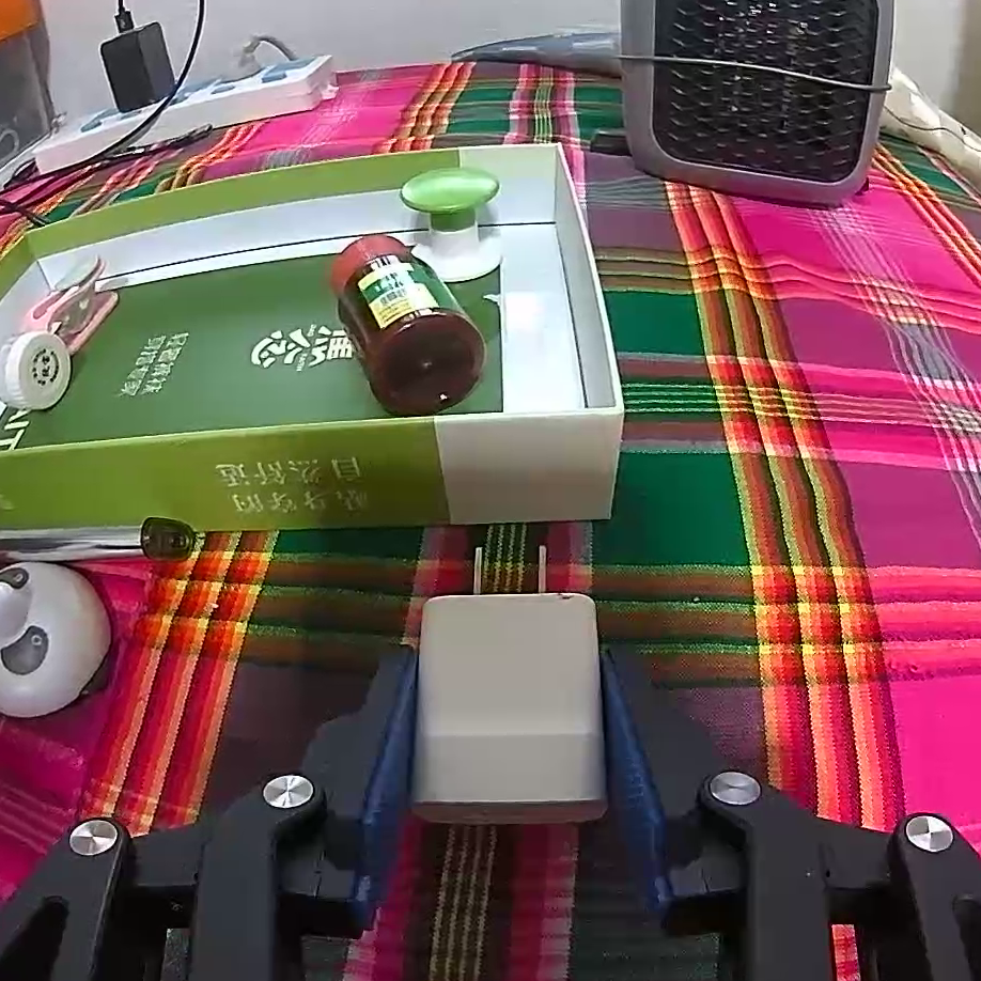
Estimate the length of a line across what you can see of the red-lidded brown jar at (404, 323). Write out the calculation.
Real span: about 2.8 cm
Edge pixels: (355, 345), (457, 300)
Apparent span = sqrt((457 - 355)^2 + (345 - 300)^2) = 111 px
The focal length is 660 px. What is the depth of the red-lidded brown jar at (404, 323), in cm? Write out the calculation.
Distance from the camera = focal length * real span / apparent span = 660 * 2.8 / 111 = 16.6 cm
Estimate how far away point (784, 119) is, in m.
0.221
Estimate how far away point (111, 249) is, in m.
0.233
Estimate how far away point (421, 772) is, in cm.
10.2
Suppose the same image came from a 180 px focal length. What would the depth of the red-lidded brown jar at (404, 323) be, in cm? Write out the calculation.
Distance from the camera = focal length * real span / apparent span = 180 * 2.8 / 111 = 4.5 cm
